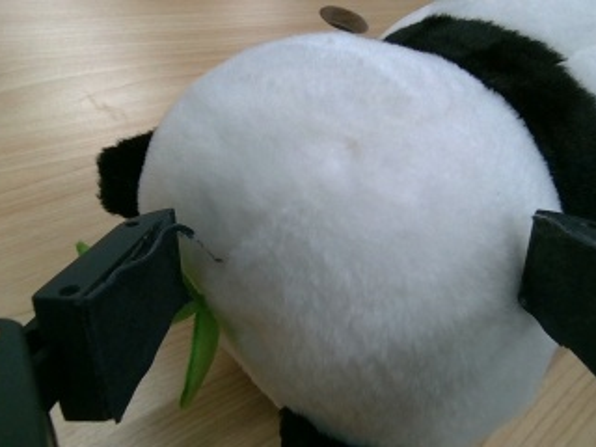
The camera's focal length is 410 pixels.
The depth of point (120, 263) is 77 millimetres.
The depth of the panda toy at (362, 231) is 89 millimetres.
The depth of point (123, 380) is 77 millimetres.
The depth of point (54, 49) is 252 millimetres.
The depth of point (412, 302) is 89 millimetres.
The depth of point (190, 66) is 275 millimetres.
